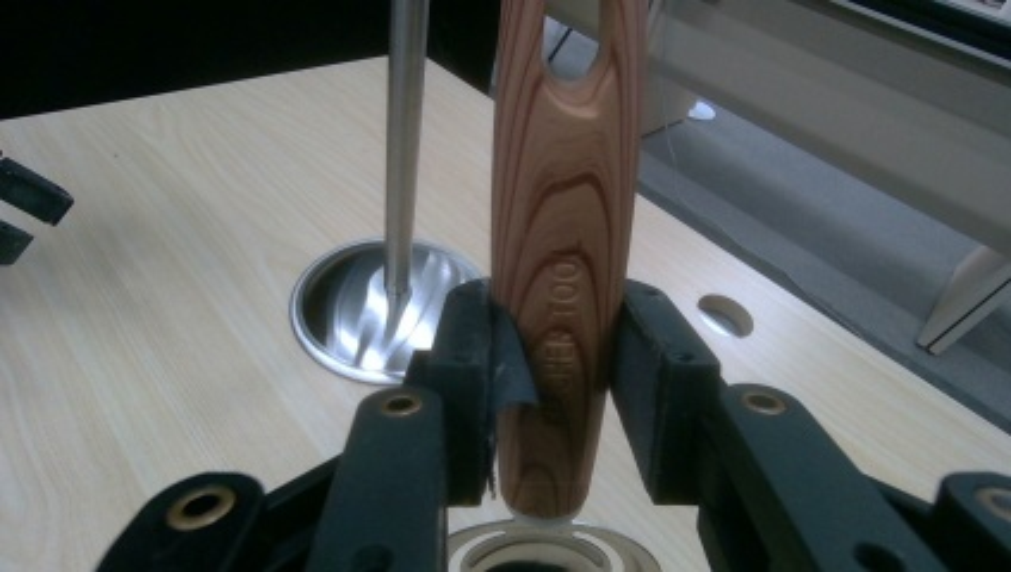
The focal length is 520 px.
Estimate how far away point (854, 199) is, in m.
1.918
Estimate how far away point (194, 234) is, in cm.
40.3
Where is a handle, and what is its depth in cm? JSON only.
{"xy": [566, 122], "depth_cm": 8.1}
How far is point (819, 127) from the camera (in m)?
1.362
